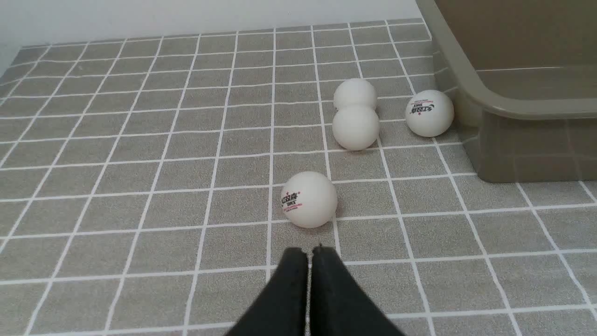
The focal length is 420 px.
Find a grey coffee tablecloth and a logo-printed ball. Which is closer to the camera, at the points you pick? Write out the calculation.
Grey coffee tablecloth: at (139, 176), depth ≈ 34.0 cm
Logo-printed ball: at (309, 199), depth ≈ 28.1 cm
Depths: 28.1 < 34.0
Closer: logo-printed ball
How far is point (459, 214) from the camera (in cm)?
30.3
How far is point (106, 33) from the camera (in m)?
0.54
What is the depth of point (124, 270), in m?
0.28
